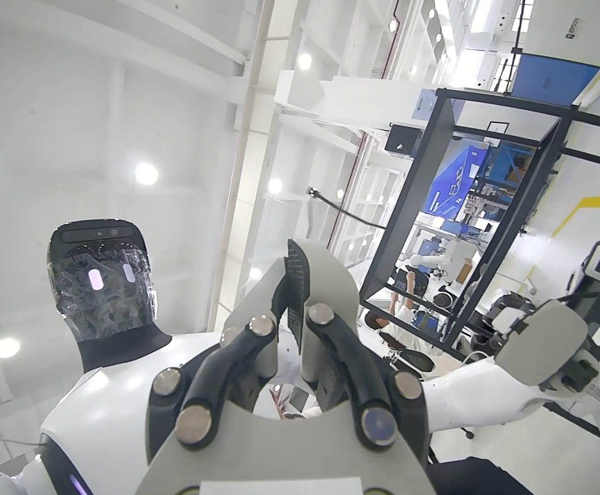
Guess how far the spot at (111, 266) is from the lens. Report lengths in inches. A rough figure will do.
16 in.

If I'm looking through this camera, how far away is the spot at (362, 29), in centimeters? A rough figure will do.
399 cm.

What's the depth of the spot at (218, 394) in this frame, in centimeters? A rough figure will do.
6 cm.

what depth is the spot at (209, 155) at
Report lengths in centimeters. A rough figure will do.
338 cm.

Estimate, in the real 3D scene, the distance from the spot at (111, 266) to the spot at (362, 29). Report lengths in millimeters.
5317 mm.

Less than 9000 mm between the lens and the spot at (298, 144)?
Yes.

